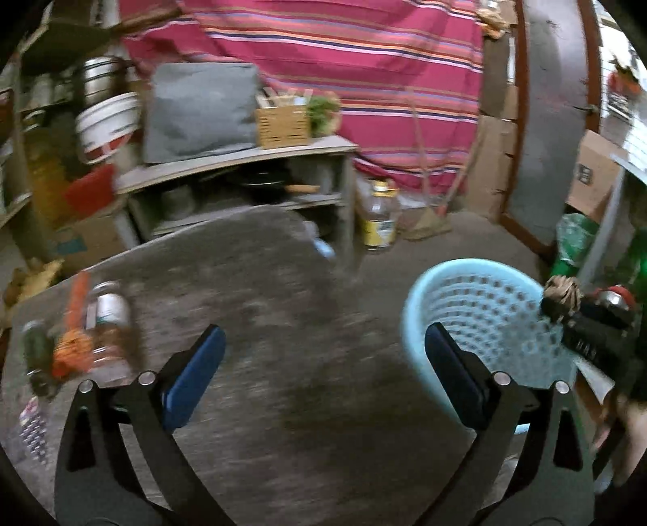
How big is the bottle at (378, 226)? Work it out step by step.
Actual span ≈ 32.5 cm
Opposite edges: (376, 251), (384, 181)
Apparent span = √((384 − 376)² + (251 − 181)²) = 70 px
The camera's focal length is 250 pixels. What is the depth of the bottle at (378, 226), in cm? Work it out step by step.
Depth = focal length × actual span ÷ apparent span = 250 × 32.5 ÷ 70 = 116.1 cm
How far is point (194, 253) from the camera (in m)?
0.37
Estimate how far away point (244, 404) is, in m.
0.18
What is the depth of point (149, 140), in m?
0.69
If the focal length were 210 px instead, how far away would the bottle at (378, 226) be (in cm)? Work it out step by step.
Depth = focal length × actual span ÷ apparent span = 210 × 32.5 ÷ 70 = 97.5 cm
